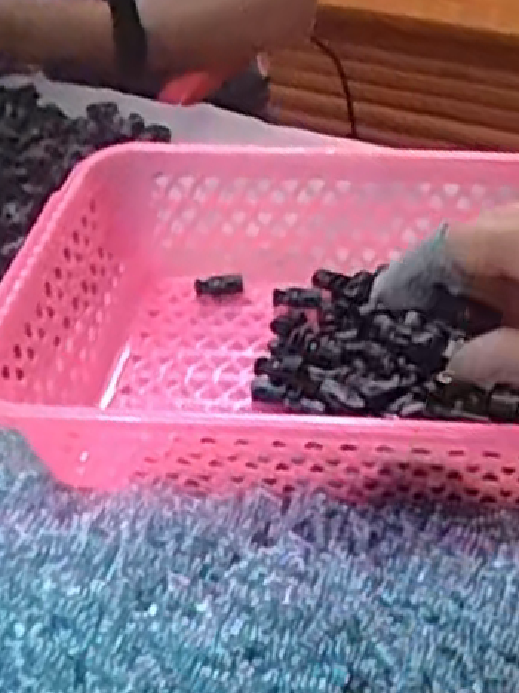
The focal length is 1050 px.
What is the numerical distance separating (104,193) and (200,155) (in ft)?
0.187

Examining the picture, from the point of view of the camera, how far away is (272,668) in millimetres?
399

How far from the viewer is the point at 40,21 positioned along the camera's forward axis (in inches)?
34.49

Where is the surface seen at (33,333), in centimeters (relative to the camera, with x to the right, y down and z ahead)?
(-10.7, -0.7, 51.3)

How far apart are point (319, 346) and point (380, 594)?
15.7 centimetres

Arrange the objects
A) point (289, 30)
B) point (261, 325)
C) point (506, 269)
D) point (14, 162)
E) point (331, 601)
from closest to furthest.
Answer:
point (506, 269) → point (331, 601) → point (261, 325) → point (14, 162) → point (289, 30)

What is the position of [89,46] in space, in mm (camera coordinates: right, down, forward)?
(-143, -254, 900)

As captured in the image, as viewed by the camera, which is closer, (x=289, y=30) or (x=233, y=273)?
(x=233, y=273)

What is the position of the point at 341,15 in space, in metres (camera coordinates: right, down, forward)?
(0.120, -0.483, 1.517)

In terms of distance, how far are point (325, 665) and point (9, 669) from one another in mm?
118

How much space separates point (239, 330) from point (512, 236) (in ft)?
0.818

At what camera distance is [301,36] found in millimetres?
1049

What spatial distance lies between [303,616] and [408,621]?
43mm

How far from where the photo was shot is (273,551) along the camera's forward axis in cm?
45.0

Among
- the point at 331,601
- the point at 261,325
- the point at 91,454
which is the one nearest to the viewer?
the point at 331,601

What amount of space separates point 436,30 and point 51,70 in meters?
0.709

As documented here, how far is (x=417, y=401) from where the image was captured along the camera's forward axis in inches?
18.73

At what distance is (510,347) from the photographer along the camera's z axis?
0.383 m

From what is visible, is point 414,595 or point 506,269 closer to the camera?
point 506,269

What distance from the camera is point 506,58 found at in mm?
1425

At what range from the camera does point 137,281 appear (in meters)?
0.607

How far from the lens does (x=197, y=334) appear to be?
58.7cm

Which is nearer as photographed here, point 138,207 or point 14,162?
point 138,207
